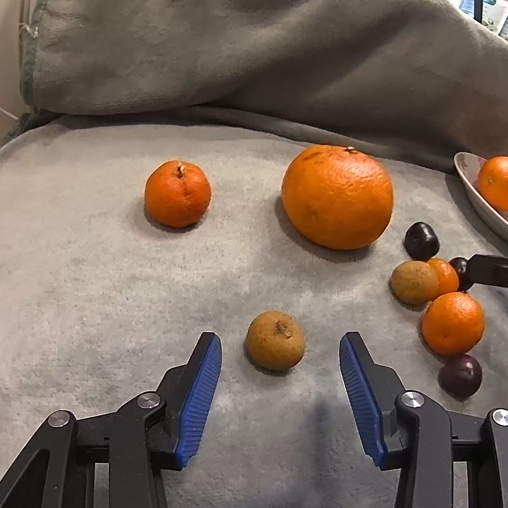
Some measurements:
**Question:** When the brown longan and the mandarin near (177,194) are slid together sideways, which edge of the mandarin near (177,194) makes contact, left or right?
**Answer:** Right.

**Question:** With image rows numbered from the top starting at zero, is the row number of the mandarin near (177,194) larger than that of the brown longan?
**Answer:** No.

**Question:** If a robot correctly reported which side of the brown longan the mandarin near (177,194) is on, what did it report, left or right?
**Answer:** Left.

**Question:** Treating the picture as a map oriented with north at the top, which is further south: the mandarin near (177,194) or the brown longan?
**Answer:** The brown longan.

